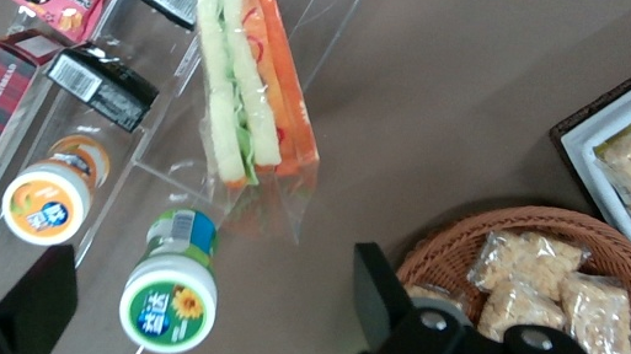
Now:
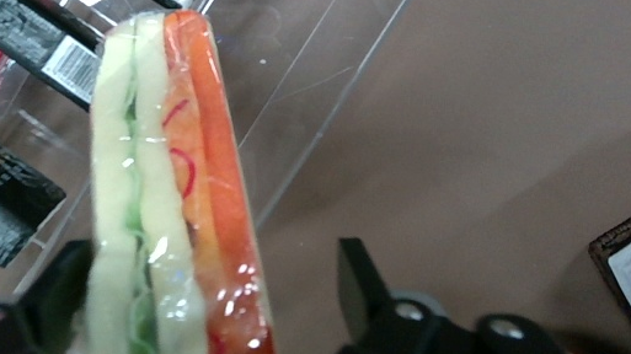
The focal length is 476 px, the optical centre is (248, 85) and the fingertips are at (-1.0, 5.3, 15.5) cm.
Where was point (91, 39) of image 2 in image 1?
out of view
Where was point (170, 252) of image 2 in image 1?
[252, 89]
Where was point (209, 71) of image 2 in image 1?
out of view
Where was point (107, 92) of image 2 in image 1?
[205, 6]
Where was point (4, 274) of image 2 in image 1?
[129, 140]
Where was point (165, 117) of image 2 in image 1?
[243, 18]
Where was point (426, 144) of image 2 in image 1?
[417, 55]
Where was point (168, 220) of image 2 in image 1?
[249, 73]
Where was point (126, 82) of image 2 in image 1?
[216, 0]
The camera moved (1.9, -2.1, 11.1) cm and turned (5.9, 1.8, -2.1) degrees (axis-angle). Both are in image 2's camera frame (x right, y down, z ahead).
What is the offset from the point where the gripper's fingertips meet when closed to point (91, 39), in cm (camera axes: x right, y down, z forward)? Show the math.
Match in image 1: out of view, so can't triangulate
Estimated depth ≈ 21.4 cm
Right of the camera = (x - centre x) * depth / focal length = (91 - 248) * 21.4 / 476 = -7.1 cm
Down from the camera = (y - centre y) * depth / focal length = (39 - 85) * 21.4 / 476 = -2.1 cm
Offset = (right, down, depth) - fingertips = (-7.1, -2.1, 21.4) - (-1.0, 5.3, 15.5) = (-6.1, -7.4, 5.9) cm
Would the fingertips close on that exact spot? no
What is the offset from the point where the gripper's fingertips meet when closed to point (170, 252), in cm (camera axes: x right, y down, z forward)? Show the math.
Match in image 1: (252, 89)
Lens distortion: small
Without the rotation = (252, 89) rotated by (-5.9, -1.8, 2.1) degrees = (236, 138)
Parallax in y = 138 - 252 = -114 px
Pixels from centre = 138 - 85 = 53 px
Depth = (focal length * move down - pixels from centre * move ahead) / parallax = (476 * (-2.1) - 53 * 11.1) / (-114) = (-999.6 - 588.3) / (-114) = -1587.9 / (-114) = 13.9 cm
Right of the camera = (x - centre x) * depth / focal length = (170 - 248) * 13.9 / 476 = -2.3 cm
Down from the camera = (y - centre y) * depth / focal length = (252 - 85) * 13.9 / 476 = 4.9 cm
Offset = (right, down, depth) - fingertips = (-2.3, 4.9, 13.9) - (-1.0, 5.3, 15.5) = (-1.3, -0.4, -1.6) cm
Would the fingertips close on that exact spot? yes
